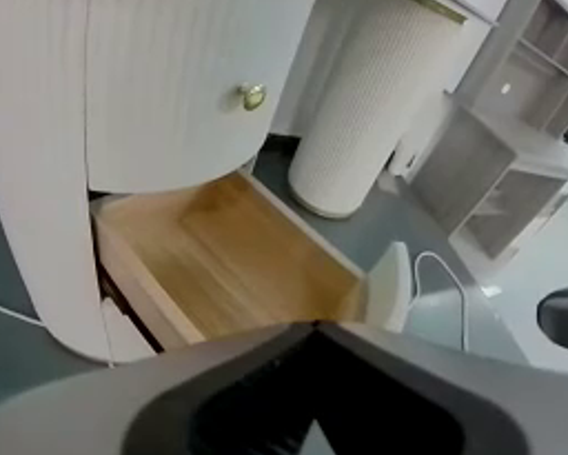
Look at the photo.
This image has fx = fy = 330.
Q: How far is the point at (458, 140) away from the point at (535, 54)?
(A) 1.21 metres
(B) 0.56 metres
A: (B)
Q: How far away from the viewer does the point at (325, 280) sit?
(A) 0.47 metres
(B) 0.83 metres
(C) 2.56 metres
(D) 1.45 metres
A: (A)
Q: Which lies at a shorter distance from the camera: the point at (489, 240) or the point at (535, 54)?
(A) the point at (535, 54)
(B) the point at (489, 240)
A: (A)
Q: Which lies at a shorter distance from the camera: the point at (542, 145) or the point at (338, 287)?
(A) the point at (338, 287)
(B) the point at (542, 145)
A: (A)
